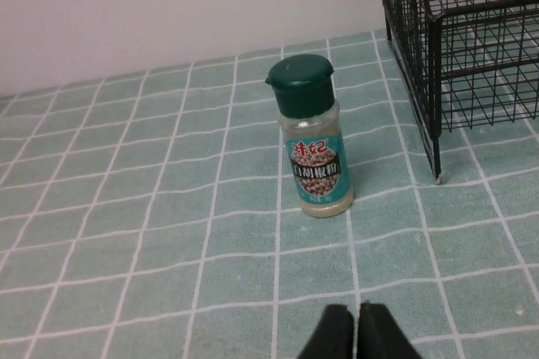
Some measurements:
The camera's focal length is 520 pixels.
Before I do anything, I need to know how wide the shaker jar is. Roughly 3.4 cm.
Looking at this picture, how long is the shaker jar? Roughly 10.5 cm.
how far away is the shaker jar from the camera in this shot Roughly 30.4 cm.
